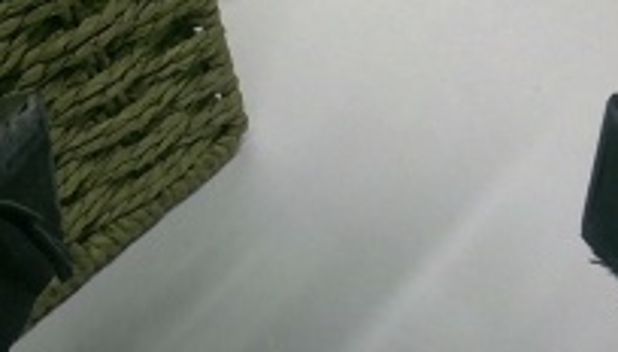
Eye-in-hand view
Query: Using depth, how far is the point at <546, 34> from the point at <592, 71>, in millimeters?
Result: Approx. 19 millimeters
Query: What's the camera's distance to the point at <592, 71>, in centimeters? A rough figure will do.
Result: Approx. 18 centimeters
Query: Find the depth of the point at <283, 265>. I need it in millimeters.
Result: Approx. 149 millimeters
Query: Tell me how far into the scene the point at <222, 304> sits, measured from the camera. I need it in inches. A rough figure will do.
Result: Approx. 6 inches
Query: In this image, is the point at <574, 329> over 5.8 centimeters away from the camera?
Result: Yes
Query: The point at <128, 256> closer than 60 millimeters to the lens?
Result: No
